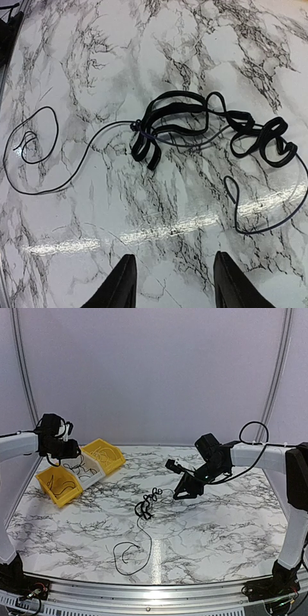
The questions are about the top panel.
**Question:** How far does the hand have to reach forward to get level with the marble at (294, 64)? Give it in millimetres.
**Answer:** about 154 millimetres

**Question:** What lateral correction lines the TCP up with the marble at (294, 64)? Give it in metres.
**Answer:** right 0.127 metres

